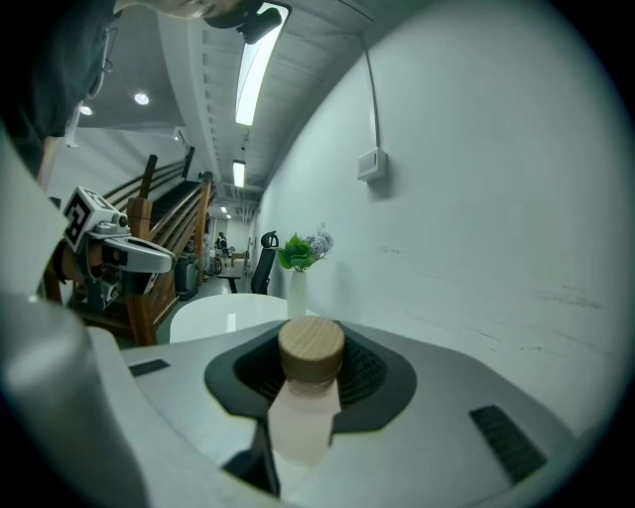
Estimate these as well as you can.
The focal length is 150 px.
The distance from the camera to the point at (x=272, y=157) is 2.47 metres.
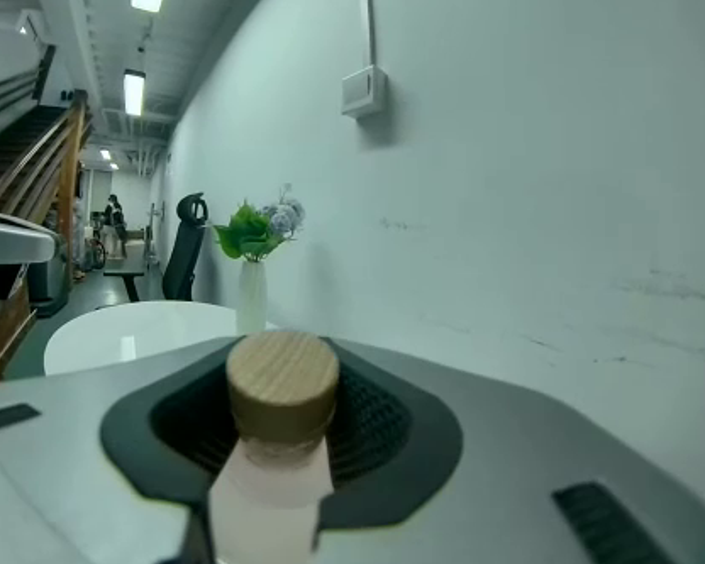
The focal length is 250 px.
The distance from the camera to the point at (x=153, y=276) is 3.23 metres.
